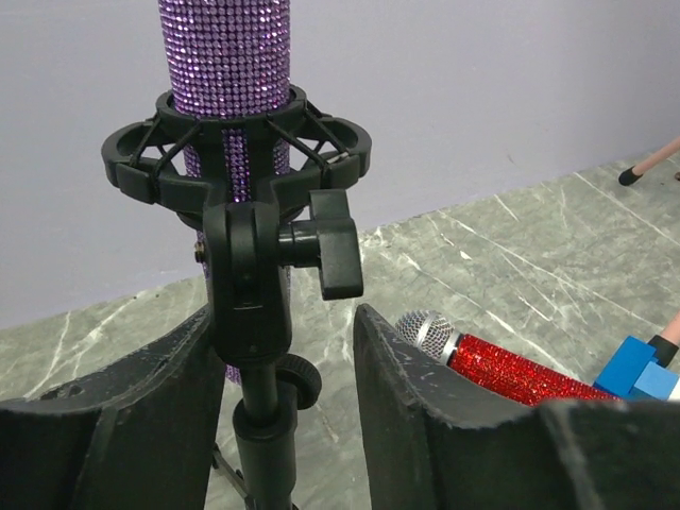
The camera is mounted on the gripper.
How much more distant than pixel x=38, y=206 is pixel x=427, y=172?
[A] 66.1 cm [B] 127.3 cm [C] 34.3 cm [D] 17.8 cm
[D] 17.8 cm
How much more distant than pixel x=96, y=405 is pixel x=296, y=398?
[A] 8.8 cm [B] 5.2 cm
[A] 8.8 cm
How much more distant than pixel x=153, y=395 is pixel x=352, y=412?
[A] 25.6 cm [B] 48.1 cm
[A] 25.6 cm
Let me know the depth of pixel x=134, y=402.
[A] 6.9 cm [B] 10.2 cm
[A] 6.9 cm
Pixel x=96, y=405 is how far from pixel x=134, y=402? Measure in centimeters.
0.7 cm.
